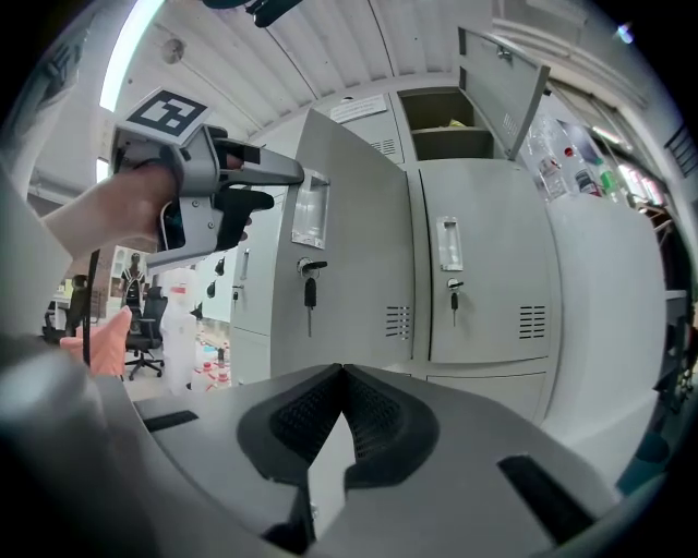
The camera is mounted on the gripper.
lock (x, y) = 309,288
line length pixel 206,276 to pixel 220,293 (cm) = 56.4
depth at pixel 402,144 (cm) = 34.8
